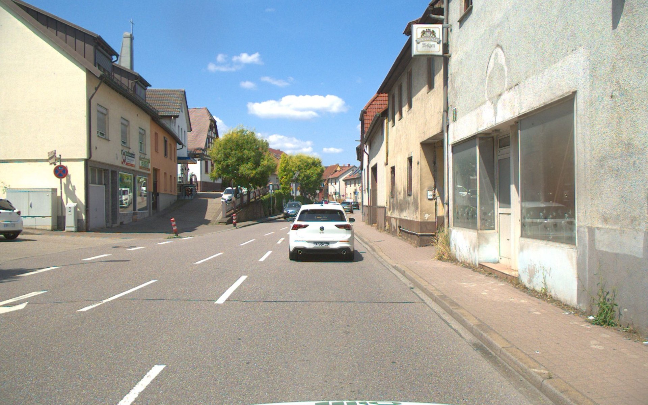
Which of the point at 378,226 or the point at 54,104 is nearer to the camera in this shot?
the point at 54,104

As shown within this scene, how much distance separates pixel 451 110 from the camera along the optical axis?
12952mm

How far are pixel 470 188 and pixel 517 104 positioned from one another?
409cm

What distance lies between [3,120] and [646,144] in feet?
86.4

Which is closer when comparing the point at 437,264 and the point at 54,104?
the point at 437,264

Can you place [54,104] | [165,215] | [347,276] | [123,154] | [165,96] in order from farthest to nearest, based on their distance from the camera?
1. [165,96]
2. [165,215]
3. [123,154]
4. [54,104]
5. [347,276]

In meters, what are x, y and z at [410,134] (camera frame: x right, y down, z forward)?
(2.74, -2.07, 18.33)

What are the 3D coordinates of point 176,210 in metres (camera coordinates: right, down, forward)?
(-12.19, 0.82, 43.48)

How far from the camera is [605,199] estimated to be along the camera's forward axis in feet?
20.5

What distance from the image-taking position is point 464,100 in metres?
11.8

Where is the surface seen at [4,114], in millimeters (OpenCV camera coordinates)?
(-14674, -3632, 24606)

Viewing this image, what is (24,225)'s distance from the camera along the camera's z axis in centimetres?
1910

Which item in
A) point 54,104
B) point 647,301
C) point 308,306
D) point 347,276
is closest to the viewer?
point 647,301

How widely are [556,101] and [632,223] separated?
224 centimetres

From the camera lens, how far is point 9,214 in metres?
18.7

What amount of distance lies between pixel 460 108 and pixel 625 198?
21.7 ft

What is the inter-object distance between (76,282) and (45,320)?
4.17m

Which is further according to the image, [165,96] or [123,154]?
[165,96]

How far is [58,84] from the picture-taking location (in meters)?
24.6

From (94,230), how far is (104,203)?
2.07 metres

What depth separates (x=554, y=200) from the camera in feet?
28.2

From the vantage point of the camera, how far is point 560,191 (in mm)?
7424

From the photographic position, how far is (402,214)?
20073mm
